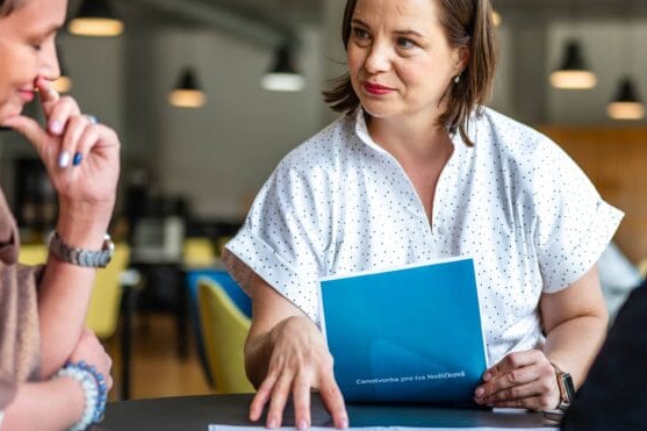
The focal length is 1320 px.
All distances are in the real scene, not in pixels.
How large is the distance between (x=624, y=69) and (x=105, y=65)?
7.57 meters

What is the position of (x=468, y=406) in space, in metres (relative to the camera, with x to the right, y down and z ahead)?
(0.22, 0.29, 2.00)

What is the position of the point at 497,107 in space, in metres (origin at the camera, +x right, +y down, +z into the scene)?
(2.37, -1.47, 17.88)

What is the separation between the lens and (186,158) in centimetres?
2005

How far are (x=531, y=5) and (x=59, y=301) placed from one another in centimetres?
1615

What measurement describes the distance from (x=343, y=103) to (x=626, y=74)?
15.9 metres

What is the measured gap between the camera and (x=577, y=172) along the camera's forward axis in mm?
2327

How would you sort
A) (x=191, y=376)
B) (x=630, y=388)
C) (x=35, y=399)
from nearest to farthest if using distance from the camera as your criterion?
(x=630, y=388)
(x=35, y=399)
(x=191, y=376)

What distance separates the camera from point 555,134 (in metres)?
17.6

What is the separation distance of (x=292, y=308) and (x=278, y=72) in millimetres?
11298

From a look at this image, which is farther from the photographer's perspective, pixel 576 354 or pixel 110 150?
pixel 576 354

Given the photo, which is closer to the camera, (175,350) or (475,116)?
(475,116)

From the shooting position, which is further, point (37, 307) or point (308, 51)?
point (308, 51)

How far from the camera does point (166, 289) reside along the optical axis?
11872 millimetres

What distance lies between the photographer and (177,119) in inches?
787

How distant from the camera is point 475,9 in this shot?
227 cm

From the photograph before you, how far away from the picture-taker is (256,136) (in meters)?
19.8

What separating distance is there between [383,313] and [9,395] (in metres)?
0.65

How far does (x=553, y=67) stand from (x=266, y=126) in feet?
14.8

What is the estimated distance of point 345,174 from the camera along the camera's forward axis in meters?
2.28

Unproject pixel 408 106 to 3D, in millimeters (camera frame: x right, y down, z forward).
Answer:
(142, -183, 2211)

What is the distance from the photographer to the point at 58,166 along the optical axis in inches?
64.9

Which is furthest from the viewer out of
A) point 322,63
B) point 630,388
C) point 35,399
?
point 322,63
